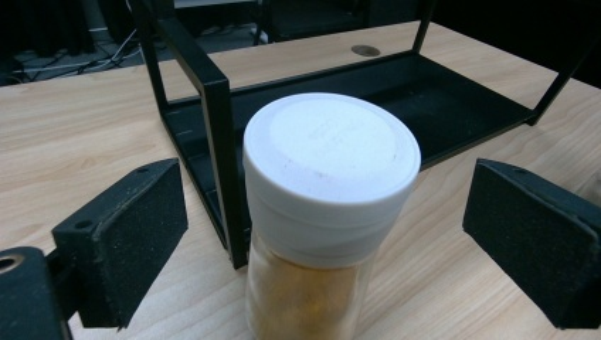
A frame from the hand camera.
Looking at this photo, what's the depth of the white cap? I need it in metres.

0.090

Calculate the distance from the black rack at [454, 112] to the white cap at [332, 159]. I need it in metres.

0.324

Quick check: width of the white cap? I need it in metres.

0.049

